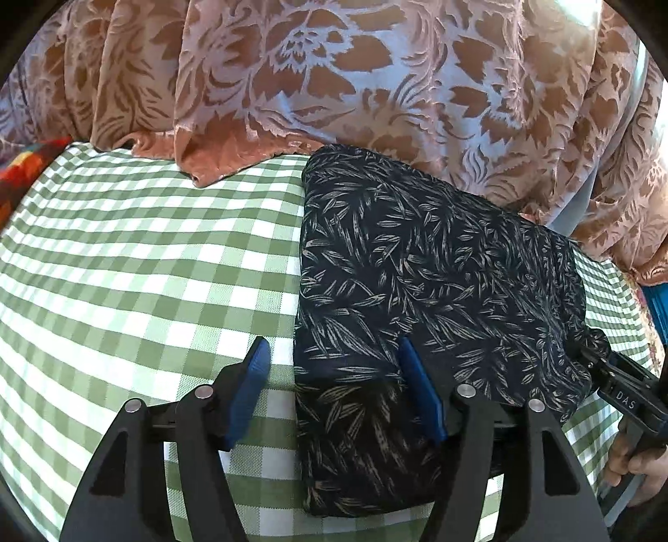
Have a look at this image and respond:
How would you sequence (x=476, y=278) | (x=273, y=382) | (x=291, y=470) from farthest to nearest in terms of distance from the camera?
1. (x=476, y=278)
2. (x=273, y=382)
3. (x=291, y=470)

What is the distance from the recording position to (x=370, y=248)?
0.417 ft

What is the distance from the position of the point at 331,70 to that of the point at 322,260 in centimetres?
23.0

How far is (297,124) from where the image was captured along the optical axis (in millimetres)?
275

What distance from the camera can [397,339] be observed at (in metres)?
0.10

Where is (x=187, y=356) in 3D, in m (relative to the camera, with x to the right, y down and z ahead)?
(-0.070, 0.037, 0.105)

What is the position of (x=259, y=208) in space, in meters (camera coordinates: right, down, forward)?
(-0.058, -0.054, 0.187)

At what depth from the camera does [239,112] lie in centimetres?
22.3

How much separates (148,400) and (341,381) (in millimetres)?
90

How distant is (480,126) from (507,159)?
0.07 meters

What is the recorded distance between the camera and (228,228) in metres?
0.17

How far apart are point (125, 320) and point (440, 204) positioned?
0.21 meters

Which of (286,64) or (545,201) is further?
(545,201)

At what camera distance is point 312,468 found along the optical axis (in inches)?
2.79

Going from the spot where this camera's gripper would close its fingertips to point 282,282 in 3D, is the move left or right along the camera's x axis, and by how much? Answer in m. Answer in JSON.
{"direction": "left", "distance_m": 0.030}

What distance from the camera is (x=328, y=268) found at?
11.5 centimetres

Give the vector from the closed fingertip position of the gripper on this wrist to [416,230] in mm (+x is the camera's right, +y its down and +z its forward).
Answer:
(47, -62, 11)

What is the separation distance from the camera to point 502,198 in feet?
1.06

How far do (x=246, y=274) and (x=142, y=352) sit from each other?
2.96 inches

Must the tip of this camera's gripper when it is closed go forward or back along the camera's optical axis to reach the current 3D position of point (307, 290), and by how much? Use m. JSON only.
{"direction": "back", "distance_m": 0.021}

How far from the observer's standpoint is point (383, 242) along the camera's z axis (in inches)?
5.20

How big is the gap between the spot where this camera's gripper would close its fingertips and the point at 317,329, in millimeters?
37

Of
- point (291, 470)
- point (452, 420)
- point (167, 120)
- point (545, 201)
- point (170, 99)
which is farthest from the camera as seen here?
point (545, 201)

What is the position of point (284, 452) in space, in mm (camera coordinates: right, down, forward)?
(-21, 72, 87)

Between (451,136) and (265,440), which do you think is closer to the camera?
(265,440)

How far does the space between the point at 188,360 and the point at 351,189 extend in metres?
0.13

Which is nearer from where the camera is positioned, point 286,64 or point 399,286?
point 399,286
